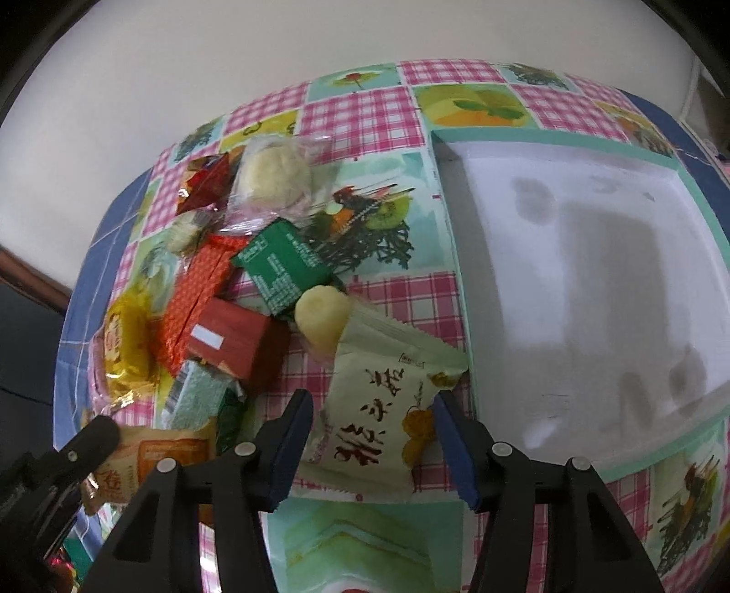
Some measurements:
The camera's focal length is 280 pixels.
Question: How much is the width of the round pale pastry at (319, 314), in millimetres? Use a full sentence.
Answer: A gripper closing on the round pale pastry at (319, 314) needs an opening of about 26 mm.

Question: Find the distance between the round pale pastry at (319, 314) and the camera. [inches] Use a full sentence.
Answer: The round pale pastry at (319, 314) is at a depth of 5.2 in.

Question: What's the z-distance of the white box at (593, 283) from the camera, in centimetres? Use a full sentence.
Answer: From where the picture was taken, the white box at (593, 283) is about 13.4 cm away.

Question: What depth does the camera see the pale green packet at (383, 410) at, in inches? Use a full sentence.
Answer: Looking through the camera, the pale green packet at (383, 410) is about 4.8 in away.

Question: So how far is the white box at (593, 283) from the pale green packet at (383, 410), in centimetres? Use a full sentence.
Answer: The estimated distance from the pale green packet at (383, 410) to the white box at (593, 283) is 14.9 cm.

